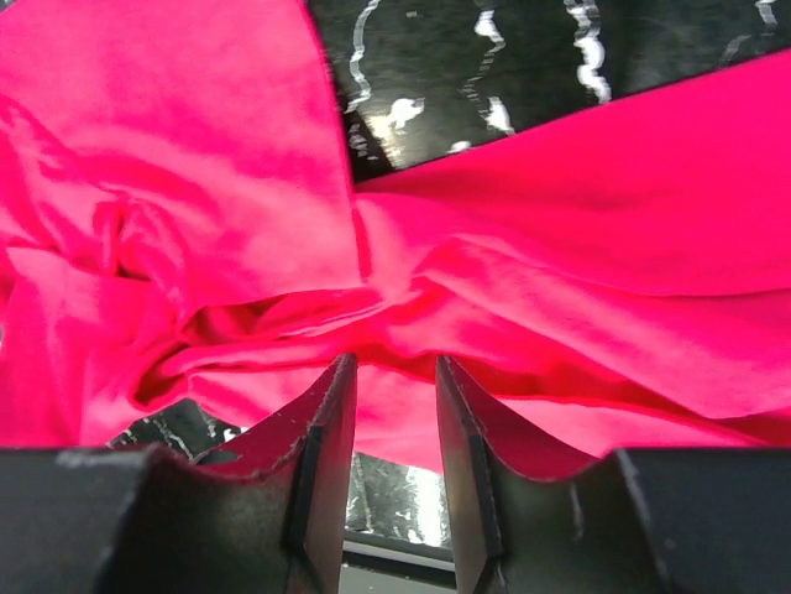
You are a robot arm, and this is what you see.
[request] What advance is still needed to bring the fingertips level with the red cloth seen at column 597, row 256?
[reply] 4.9 cm.
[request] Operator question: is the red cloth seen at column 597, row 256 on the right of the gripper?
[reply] yes
